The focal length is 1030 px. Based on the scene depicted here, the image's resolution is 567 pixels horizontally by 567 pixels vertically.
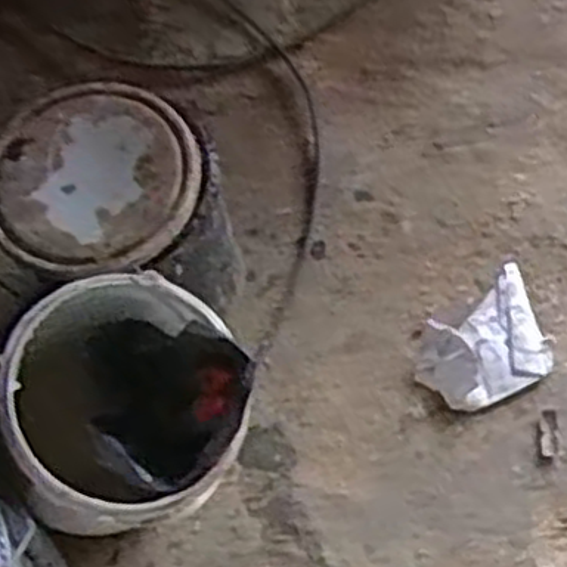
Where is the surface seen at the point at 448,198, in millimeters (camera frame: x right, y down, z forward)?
(171, -88, 1070)

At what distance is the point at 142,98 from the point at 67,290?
0.200 metres

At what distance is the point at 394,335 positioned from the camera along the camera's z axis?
101.6 cm

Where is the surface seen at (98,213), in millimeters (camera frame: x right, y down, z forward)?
(-150, -56, 861)

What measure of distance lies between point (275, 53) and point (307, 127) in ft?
0.357

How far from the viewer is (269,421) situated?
98.5cm

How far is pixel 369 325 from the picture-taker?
1022mm

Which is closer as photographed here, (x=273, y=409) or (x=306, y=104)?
(x=273, y=409)

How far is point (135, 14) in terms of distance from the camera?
4.000 ft

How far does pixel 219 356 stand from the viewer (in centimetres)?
79.5

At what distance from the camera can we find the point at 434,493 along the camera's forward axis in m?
0.940

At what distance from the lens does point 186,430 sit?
861mm

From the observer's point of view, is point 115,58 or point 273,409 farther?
point 115,58

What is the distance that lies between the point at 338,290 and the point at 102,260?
282 mm

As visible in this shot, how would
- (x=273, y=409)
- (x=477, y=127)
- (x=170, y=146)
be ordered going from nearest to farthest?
(x=170, y=146)
(x=273, y=409)
(x=477, y=127)

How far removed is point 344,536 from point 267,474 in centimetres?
9.3

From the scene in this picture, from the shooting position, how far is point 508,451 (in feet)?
3.101

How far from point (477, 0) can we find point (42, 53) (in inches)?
19.54

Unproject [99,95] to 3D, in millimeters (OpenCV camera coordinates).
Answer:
(-156, -160, 910)

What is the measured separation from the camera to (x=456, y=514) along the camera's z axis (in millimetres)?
927

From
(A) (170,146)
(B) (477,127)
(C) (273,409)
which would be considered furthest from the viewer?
(B) (477,127)

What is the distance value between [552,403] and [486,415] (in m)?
0.064
